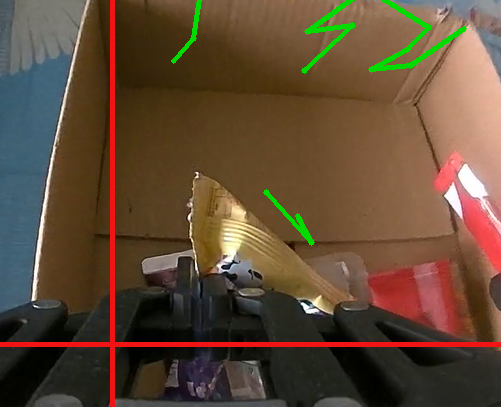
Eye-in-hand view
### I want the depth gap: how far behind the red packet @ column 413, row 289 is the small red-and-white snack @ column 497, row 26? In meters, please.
0.228 meters

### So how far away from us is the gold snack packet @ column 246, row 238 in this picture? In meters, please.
0.147 meters

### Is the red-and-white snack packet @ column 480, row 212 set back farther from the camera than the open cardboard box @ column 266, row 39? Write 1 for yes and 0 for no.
0

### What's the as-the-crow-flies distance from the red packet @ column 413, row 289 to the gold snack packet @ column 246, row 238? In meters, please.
0.182 meters

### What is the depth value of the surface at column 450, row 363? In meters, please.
0.073 meters

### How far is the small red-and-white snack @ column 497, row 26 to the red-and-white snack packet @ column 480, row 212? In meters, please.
0.455 meters

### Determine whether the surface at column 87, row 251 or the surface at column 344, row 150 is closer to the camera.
The surface at column 87, row 251

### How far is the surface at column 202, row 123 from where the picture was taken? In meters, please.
0.365 meters

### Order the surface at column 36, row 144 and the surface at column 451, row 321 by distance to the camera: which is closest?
The surface at column 451, row 321

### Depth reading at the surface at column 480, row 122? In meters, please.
0.323 meters

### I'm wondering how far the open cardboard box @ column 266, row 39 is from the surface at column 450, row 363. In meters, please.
0.304 meters

